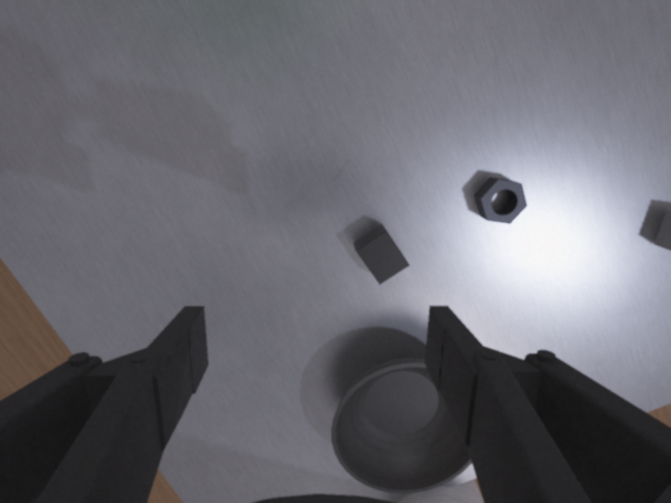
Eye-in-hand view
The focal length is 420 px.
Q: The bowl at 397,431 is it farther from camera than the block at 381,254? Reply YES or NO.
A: YES.
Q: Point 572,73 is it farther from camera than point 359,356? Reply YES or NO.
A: NO.
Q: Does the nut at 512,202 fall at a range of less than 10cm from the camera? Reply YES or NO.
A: NO.
